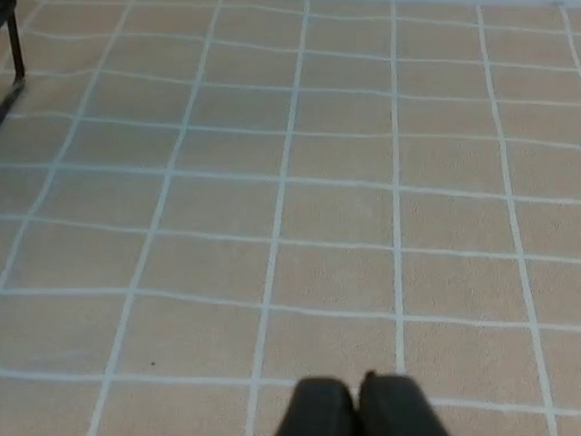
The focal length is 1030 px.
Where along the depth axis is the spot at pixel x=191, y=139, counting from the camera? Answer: 48.7 cm
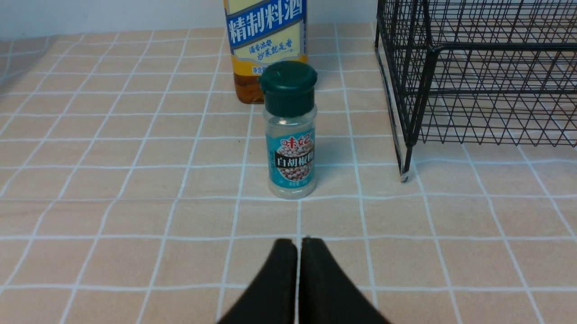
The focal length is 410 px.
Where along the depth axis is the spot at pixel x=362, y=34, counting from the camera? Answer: 53.6 cm
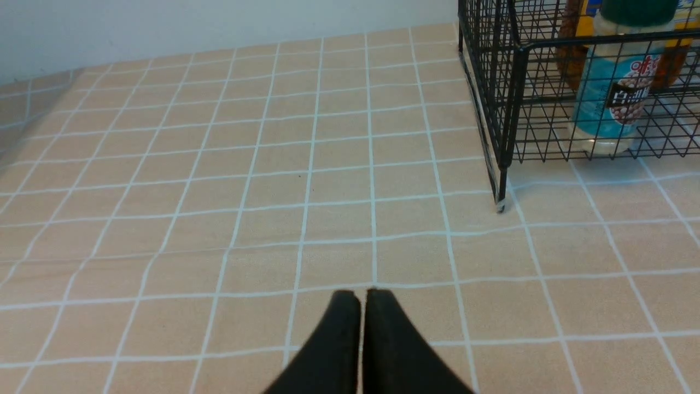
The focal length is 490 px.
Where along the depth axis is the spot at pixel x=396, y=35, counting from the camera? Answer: 55.3 cm
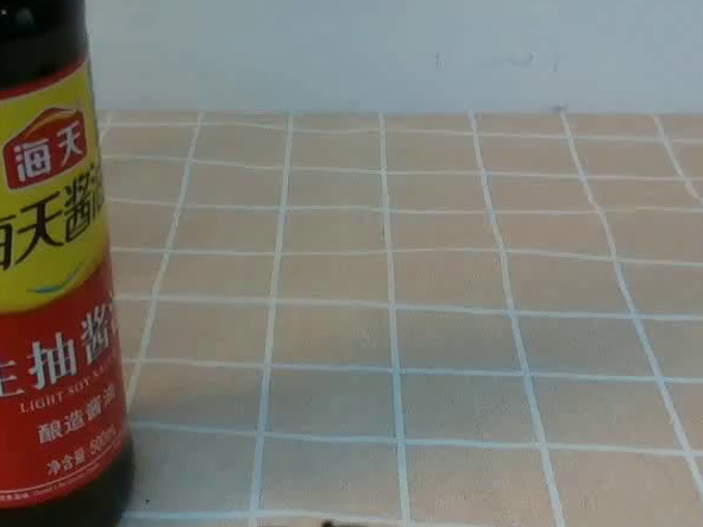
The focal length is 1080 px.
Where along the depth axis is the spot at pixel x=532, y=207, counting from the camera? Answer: 54.1 cm
